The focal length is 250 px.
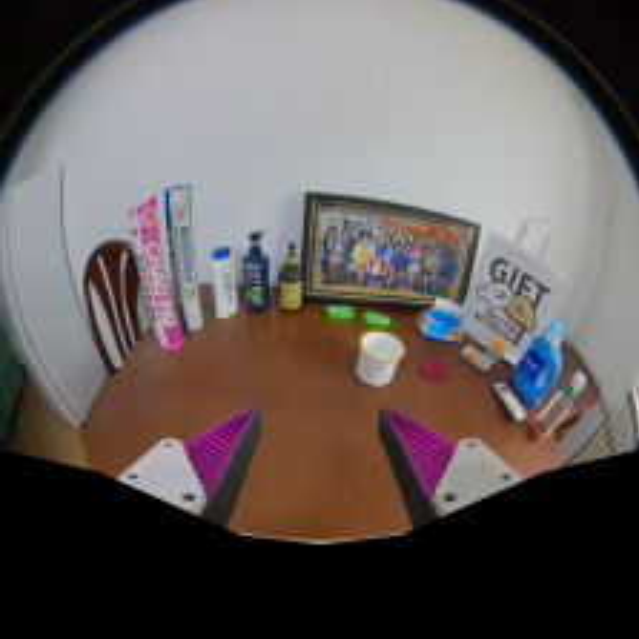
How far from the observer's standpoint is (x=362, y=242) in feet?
2.418

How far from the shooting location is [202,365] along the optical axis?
536 mm

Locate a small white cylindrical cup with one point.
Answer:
(379, 356)

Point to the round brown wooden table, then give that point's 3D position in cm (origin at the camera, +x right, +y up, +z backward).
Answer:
(273, 428), at (-8.6, -20.3, -43.1)

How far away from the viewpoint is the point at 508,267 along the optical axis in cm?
56.7

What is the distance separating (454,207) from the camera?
709mm

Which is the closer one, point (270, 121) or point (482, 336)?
point (270, 121)

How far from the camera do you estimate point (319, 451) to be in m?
0.401

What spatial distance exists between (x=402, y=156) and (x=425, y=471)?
0.822 metres

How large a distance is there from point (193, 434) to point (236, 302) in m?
0.415

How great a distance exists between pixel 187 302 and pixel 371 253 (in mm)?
552

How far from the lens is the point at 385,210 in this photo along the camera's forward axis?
2.262ft

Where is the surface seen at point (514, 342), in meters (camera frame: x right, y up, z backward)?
(0.601, -0.073, -0.594)

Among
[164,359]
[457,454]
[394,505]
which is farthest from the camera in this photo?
[164,359]

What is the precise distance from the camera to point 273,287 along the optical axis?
0.864 m

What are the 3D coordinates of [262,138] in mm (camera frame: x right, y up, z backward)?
(-177, 548, -600)

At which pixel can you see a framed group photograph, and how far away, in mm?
(391,250), 748 mm

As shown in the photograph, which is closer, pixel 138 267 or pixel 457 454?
pixel 457 454

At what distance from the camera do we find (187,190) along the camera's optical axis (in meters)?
0.451

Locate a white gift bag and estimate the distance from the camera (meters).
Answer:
[514, 285], 0.562 meters

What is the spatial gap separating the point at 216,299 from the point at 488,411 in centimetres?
78.0
